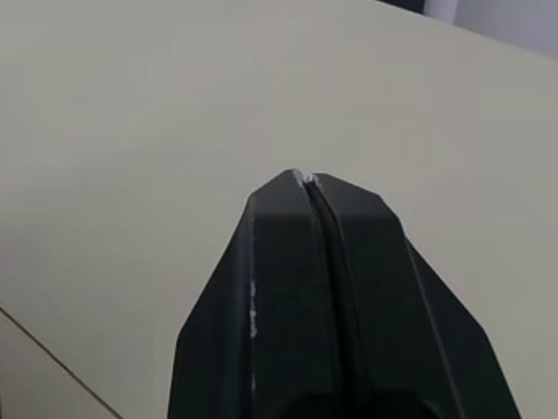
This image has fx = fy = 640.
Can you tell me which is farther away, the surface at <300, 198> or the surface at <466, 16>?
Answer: The surface at <466, 16> is the farther one.
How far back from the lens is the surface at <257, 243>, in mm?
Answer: Estimated at 72 millimeters.
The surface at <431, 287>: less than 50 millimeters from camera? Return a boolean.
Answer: false
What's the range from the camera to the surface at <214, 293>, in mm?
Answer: Estimated at 71 millimeters.
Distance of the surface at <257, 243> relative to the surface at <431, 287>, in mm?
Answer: My estimate is 20 millimeters.
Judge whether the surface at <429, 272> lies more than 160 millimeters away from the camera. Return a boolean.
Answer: false
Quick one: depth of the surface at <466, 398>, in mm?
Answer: Somewhere near 63 millimeters.
